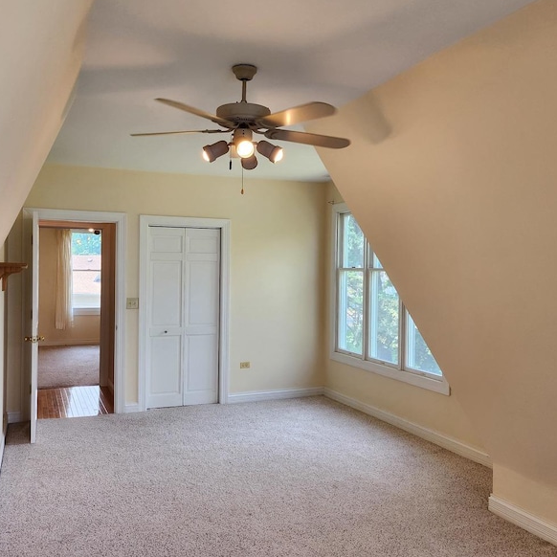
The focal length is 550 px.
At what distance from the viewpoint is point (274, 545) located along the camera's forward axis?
305cm

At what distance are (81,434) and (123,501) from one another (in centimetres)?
161

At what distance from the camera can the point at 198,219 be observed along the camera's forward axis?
6003 mm

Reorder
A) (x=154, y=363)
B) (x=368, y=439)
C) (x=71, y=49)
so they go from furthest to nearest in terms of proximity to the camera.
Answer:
(x=154, y=363), (x=368, y=439), (x=71, y=49)

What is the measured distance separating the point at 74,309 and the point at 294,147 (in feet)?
24.8

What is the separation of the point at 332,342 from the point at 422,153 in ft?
13.1

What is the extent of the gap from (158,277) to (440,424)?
3.22 metres

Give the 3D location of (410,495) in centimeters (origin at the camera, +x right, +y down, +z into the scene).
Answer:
(90, 148, 376)

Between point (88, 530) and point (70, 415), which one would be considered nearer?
point (88, 530)

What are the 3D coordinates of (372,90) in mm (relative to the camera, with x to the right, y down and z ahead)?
(521, -1041, 3024)

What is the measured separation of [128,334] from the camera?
5756mm

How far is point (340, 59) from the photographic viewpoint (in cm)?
266

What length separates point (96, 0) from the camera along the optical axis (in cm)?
208

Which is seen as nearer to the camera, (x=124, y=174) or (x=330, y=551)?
(x=330, y=551)

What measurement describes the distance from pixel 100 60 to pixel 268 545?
2728 millimetres

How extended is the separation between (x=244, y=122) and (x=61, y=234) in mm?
8730

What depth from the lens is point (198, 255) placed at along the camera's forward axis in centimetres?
610

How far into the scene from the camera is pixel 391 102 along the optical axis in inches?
112

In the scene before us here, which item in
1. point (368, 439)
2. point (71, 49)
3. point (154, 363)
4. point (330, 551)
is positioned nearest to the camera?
point (71, 49)

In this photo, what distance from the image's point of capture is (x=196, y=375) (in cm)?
612

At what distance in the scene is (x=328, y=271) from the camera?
6.58 meters

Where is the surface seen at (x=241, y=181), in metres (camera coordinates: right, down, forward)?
(-0.42, -1.10, 6.20)

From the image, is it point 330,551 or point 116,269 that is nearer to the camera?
point 330,551
